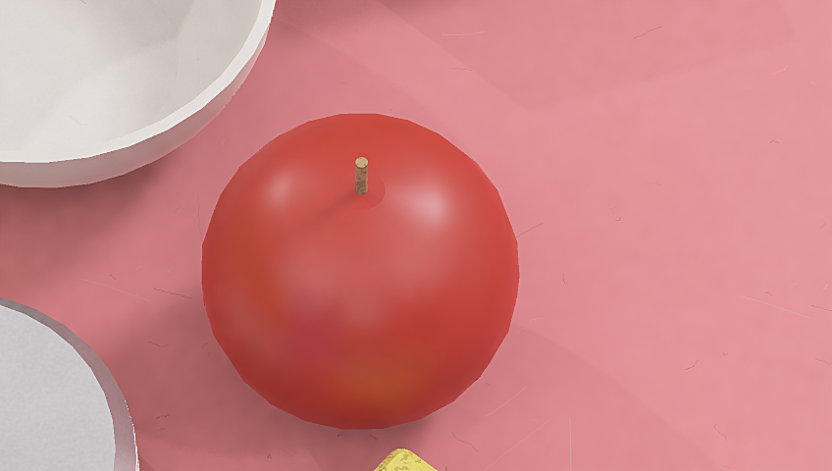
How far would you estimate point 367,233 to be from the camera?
517mm

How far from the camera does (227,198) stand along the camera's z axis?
537mm

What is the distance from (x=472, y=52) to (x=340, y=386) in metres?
0.128

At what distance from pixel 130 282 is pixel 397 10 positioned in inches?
3.99

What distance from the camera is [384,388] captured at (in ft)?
1.719

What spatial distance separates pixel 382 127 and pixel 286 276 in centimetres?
4.1

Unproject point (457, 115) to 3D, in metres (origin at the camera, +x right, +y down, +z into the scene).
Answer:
(0.010, -0.029, 0.611)

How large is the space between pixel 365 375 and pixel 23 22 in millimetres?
153

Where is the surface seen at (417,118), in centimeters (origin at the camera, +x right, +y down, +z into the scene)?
(0.0, -2.8, 61.0)

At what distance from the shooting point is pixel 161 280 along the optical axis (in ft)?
1.913

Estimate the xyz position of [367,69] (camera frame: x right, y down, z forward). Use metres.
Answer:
(-0.012, -0.041, 0.617)

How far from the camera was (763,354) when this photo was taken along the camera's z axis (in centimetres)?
57.6

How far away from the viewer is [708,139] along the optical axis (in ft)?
1.996

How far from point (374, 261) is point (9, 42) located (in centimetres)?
14.4

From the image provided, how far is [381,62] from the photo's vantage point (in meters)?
0.619

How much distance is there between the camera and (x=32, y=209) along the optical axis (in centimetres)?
59.3

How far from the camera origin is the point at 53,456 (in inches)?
20.40

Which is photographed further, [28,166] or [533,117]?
[533,117]

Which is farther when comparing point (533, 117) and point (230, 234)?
point (533, 117)

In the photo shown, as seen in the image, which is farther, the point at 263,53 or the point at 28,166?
the point at 263,53

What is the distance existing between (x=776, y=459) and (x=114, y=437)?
149 millimetres
